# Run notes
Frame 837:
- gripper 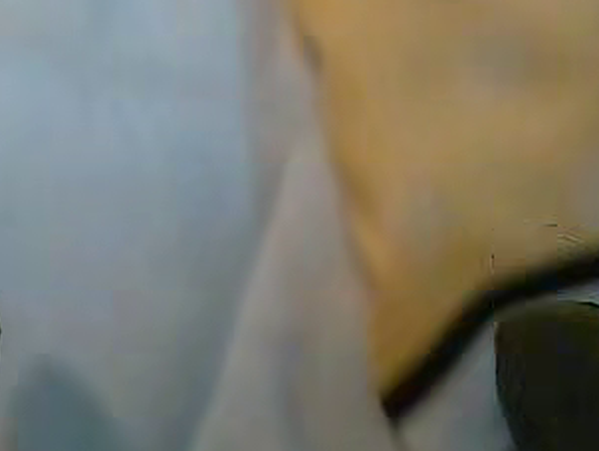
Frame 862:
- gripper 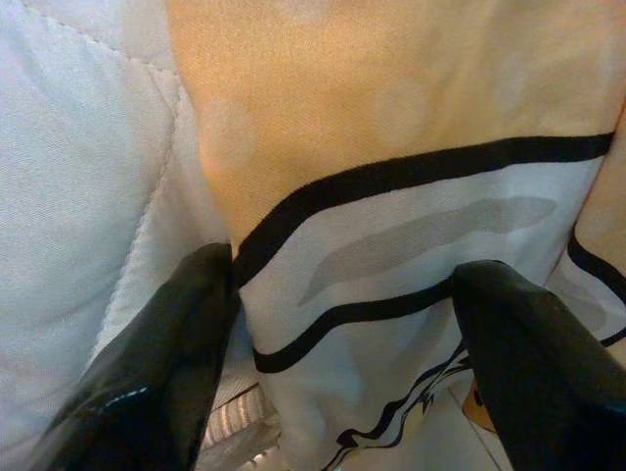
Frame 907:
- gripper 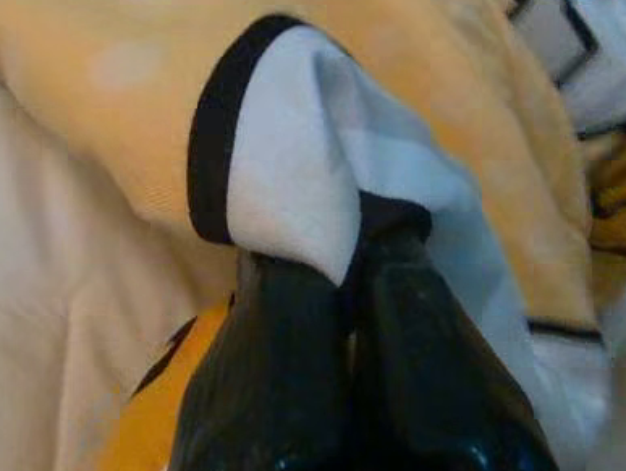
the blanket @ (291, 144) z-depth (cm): 8.1
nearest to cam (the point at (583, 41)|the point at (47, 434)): point at (47, 434)
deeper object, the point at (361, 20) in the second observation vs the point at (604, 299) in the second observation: point at (604, 299) in the second observation
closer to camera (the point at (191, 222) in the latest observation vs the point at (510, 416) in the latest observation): point at (510, 416) in the latest observation
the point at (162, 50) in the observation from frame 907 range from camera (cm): 9.5
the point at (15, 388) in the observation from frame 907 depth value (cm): 17.2
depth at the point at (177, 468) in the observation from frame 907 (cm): 6.6
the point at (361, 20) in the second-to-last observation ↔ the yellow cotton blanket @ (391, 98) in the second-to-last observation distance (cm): 1.4
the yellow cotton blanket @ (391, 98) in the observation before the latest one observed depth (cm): 7.2
